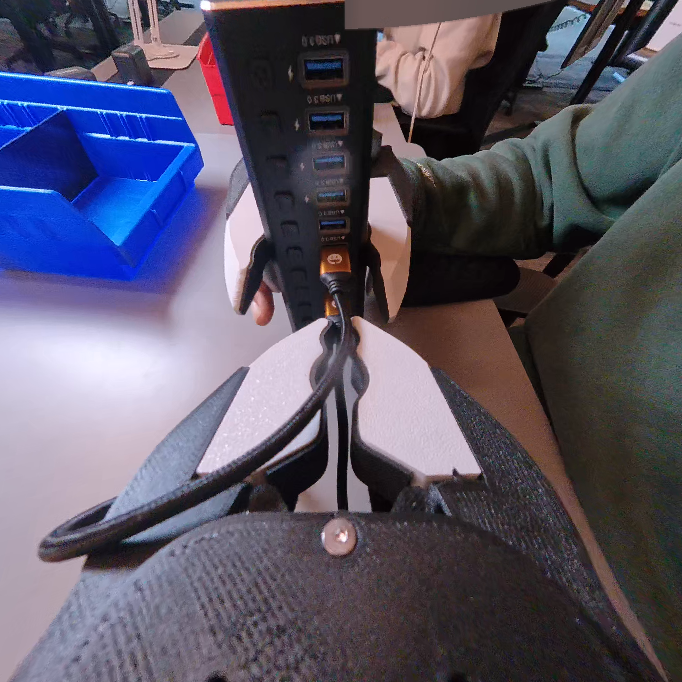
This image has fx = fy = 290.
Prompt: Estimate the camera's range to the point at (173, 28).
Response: 1.004 m

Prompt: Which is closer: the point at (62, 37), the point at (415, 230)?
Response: the point at (415, 230)

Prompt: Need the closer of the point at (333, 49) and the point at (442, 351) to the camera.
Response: the point at (333, 49)

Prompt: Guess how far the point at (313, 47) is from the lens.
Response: 0.084 m

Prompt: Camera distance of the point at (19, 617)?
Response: 0.159 m

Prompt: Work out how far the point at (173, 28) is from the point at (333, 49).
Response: 1.485 m

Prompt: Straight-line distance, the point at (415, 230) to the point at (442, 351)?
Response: 0.128 m

